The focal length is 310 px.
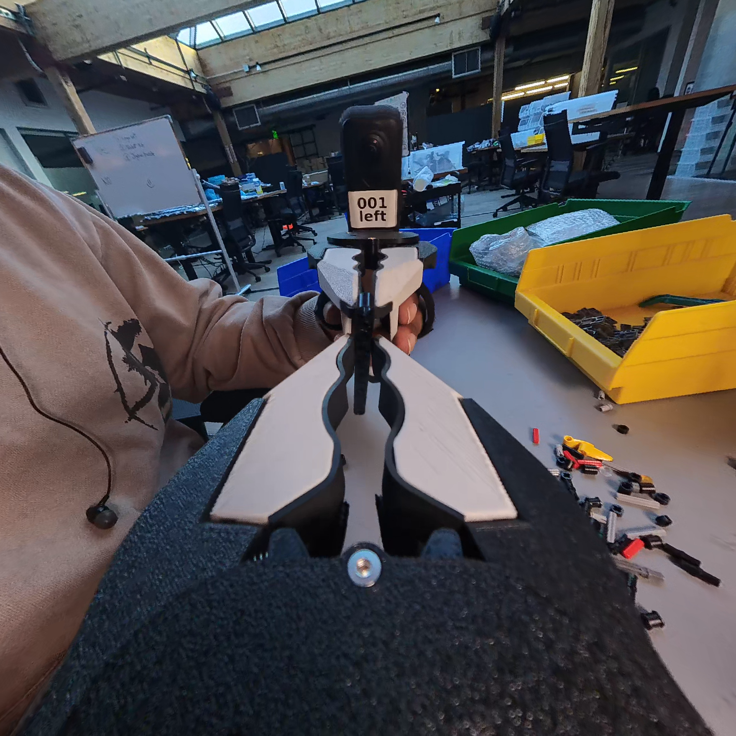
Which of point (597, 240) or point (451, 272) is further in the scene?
point (451, 272)

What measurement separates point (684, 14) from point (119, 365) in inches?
312.86

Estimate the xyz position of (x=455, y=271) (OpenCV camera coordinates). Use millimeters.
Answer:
(169, -186, 594)

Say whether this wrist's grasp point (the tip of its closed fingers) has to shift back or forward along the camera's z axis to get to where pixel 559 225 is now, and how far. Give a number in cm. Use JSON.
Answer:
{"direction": "forward", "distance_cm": 37.8}

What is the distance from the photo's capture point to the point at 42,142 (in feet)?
15.128

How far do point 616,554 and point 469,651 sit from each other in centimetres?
22.0

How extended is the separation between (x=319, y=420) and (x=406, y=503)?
0.032m

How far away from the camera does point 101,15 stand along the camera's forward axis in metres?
3.838

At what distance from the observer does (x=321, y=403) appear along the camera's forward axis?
3.65 inches

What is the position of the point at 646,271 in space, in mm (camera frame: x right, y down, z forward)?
(375, -129, 415)

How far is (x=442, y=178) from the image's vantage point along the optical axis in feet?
8.247

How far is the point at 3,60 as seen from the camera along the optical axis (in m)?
4.079

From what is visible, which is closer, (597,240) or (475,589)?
(475,589)

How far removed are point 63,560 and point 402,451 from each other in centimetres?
26.7

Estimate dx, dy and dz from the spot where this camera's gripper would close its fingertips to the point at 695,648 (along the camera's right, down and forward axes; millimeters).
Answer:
(165, 156, 3)

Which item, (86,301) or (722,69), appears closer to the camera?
(86,301)

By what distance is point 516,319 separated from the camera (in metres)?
0.465

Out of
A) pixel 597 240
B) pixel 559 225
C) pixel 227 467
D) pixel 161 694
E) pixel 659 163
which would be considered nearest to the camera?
pixel 161 694

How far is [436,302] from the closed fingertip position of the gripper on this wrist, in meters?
0.453

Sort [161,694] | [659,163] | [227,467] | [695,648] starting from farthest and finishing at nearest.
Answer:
[659,163] → [695,648] → [227,467] → [161,694]

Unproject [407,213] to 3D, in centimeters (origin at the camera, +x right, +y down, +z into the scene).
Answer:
(33.6, -131.0, 261.6)

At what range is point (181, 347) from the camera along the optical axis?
0.361 m

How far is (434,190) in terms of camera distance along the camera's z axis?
2.389 m

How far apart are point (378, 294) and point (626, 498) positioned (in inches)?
9.09

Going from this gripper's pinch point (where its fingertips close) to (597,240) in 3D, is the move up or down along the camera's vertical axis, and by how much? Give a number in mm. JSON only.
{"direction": "up", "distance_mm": 149}

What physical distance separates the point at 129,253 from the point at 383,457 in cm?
33.7

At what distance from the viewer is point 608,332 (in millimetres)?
338
